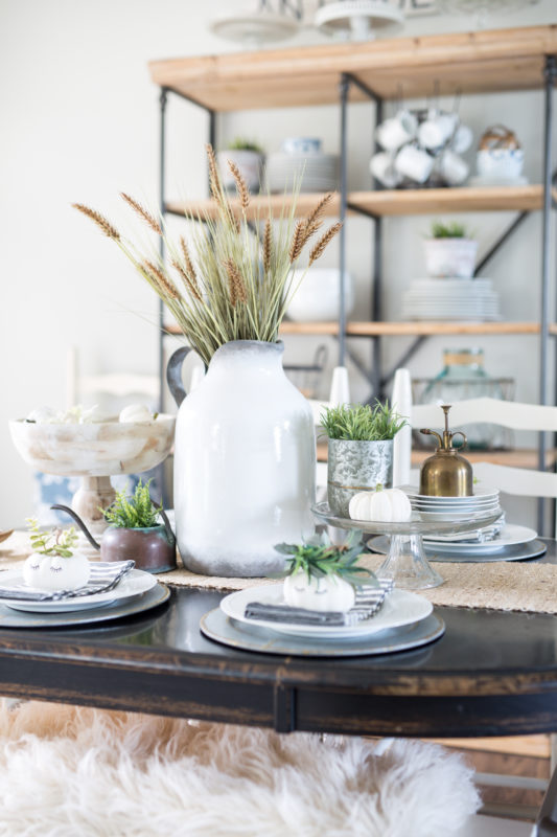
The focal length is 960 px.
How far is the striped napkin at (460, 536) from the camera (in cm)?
143.5
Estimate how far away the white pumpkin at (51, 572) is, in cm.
104.6
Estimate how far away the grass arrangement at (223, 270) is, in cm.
127.5
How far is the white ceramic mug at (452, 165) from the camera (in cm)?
284.0
